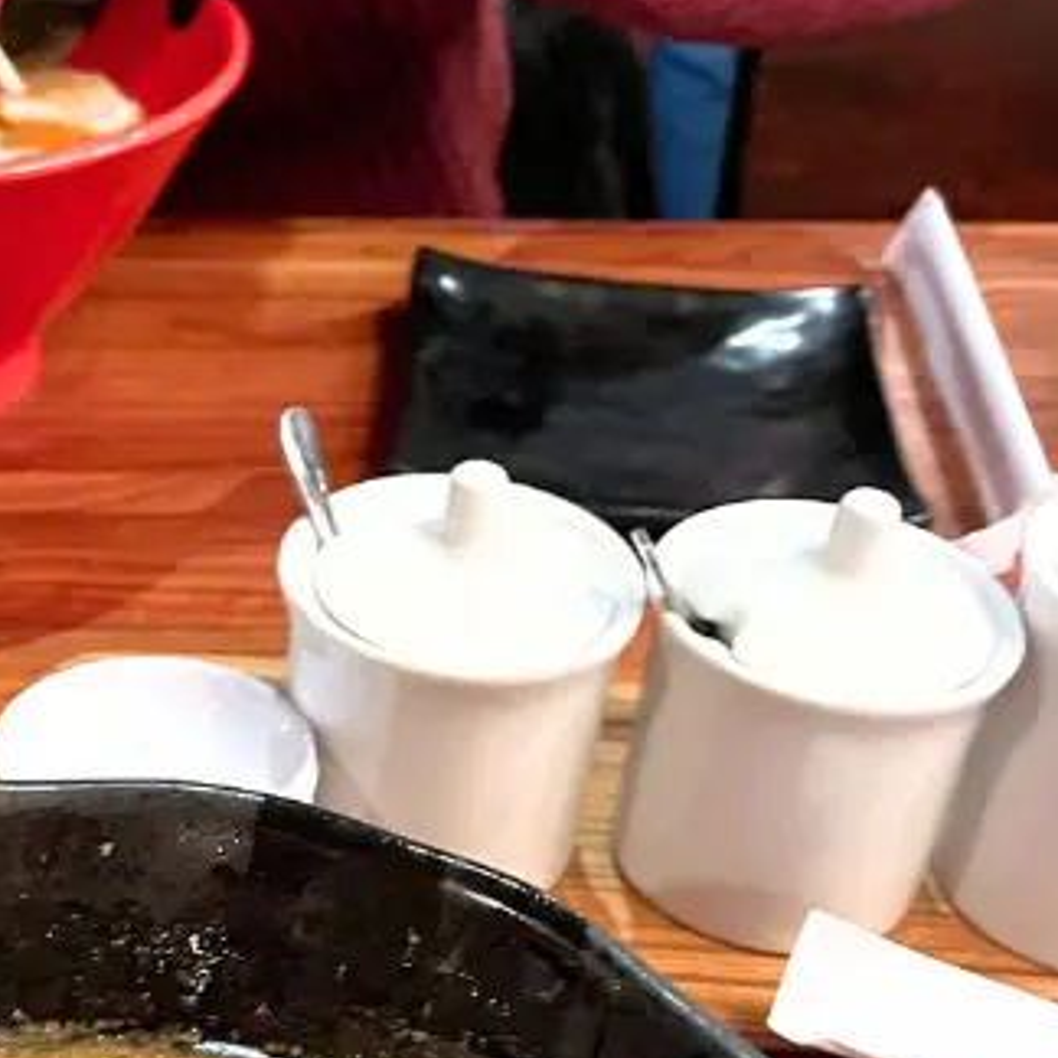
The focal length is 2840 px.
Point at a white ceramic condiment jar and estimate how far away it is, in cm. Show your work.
Position in the image: (808, 716)
Opposite edges: (713, 935), (896, 507)
Span in the image = √((896 - 713)² + (935 - 507)²) = 465 px
Actual span ≈ 8.7 cm
Distance from the camera = focal length × actual span / span in the image = 2840 × 8.7 / 465 = 53.1 cm
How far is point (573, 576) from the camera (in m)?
0.54
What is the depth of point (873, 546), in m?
0.53
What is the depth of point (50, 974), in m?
0.51
